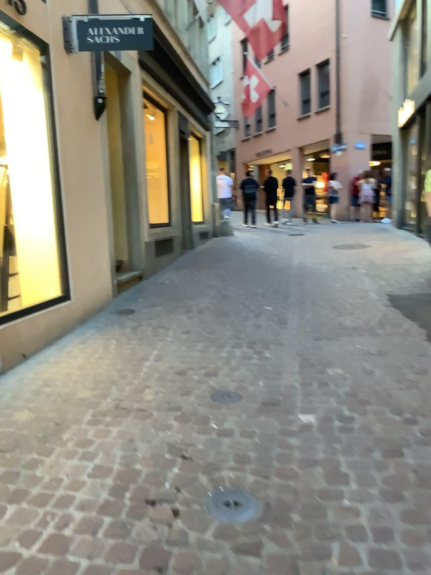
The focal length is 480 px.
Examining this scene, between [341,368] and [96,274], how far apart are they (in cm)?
268

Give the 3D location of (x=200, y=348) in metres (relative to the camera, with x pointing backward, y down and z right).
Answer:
(-3.77, 0.53, -0.12)

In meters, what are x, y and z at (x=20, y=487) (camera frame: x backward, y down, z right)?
(-2.00, 0.86, -0.81)

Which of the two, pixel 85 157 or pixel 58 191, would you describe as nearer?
pixel 58 191

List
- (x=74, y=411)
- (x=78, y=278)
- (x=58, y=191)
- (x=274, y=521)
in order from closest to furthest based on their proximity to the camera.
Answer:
1. (x=274, y=521)
2. (x=74, y=411)
3. (x=58, y=191)
4. (x=78, y=278)

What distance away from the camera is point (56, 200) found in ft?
13.8

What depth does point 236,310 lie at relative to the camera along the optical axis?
4883 mm

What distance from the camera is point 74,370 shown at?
335 centimetres

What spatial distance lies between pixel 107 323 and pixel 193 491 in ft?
9.13

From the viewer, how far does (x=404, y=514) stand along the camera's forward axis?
1.76m

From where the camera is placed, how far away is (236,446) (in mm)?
2303

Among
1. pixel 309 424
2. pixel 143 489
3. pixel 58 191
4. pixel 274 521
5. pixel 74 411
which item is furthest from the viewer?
pixel 58 191

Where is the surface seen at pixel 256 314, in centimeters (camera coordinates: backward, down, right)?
(-469, 33, 41)

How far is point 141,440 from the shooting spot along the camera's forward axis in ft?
7.77

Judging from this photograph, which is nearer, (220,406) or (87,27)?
(220,406)

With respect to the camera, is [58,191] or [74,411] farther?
[58,191]

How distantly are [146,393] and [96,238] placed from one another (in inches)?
91.9

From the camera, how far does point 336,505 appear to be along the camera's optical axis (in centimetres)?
184

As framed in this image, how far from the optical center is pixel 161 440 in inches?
93.1

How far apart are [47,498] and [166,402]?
978 mm

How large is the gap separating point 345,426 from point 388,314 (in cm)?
227

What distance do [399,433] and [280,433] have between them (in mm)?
577

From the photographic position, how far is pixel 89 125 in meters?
4.73
